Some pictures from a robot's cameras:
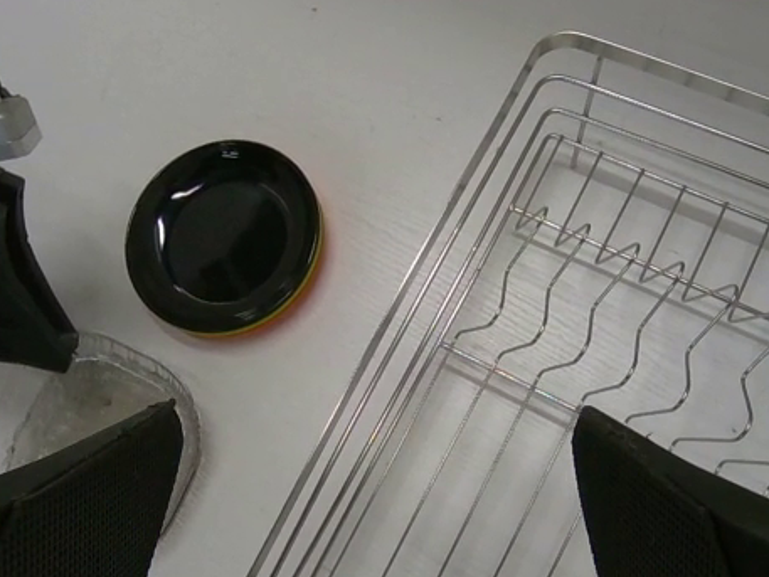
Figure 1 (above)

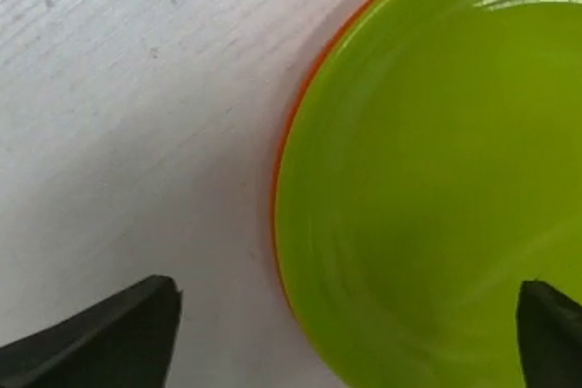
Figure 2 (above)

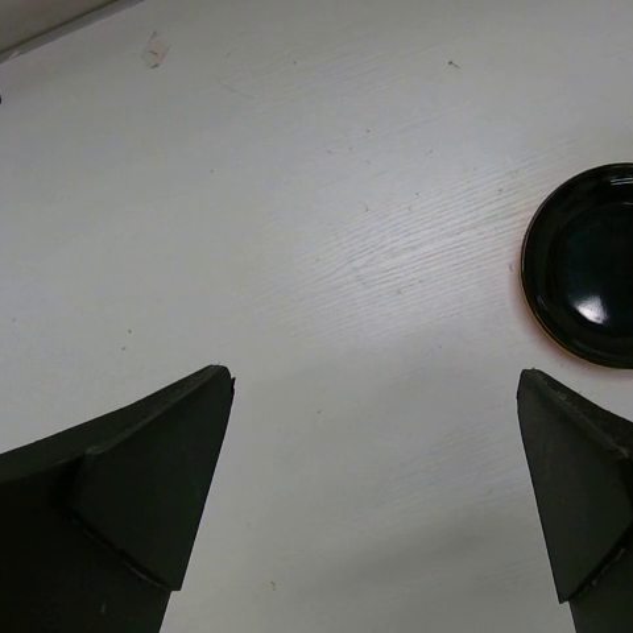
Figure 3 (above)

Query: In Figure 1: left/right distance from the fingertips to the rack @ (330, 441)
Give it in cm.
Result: 4.5 cm left
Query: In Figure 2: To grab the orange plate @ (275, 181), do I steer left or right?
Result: left
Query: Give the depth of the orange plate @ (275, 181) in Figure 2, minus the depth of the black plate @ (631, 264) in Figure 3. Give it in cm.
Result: -20.1 cm
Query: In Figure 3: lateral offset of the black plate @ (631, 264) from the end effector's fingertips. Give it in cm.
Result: 18.3 cm right
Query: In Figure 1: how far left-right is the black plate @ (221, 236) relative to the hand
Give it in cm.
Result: 13.2 cm left
